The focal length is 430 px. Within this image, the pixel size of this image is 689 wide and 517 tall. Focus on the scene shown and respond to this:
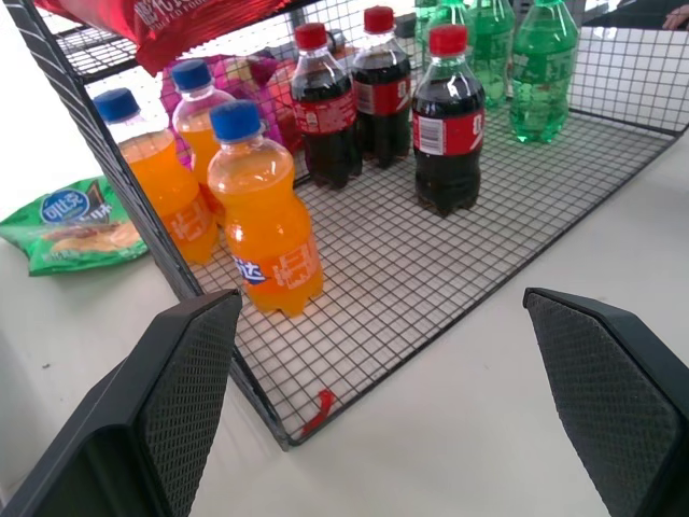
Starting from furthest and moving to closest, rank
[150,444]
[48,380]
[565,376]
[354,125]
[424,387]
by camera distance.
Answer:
1. [354,125]
2. [48,380]
3. [424,387]
4. [565,376]
5. [150,444]

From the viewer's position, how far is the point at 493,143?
473 mm

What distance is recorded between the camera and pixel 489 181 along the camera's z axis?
421mm

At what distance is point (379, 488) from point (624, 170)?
1.213 feet

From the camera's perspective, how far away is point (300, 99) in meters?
0.397

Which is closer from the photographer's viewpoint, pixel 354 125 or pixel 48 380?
pixel 48 380

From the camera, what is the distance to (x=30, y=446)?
0.912 feet

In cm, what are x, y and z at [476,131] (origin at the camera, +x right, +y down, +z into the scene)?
(11.2, -10.9, 35.4)

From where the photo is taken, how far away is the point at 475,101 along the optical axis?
0.338m

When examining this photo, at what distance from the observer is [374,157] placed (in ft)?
1.564

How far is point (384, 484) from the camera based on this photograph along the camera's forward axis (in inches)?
8.68

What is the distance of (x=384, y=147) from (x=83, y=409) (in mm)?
428

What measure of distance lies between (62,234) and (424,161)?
1.210ft

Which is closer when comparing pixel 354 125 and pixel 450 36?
pixel 450 36

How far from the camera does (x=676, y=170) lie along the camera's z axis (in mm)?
383

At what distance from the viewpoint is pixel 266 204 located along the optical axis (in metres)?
0.275

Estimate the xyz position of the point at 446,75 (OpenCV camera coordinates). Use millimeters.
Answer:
(82, -147, 333)

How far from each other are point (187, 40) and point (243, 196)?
95 millimetres

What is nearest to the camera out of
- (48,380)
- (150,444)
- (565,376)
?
(150,444)

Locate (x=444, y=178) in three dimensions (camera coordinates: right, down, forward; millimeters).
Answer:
(90, -74, 375)

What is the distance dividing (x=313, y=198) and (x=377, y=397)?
0.245 metres

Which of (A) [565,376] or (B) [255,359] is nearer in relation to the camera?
(A) [565,376]

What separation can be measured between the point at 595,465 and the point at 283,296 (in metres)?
0.256
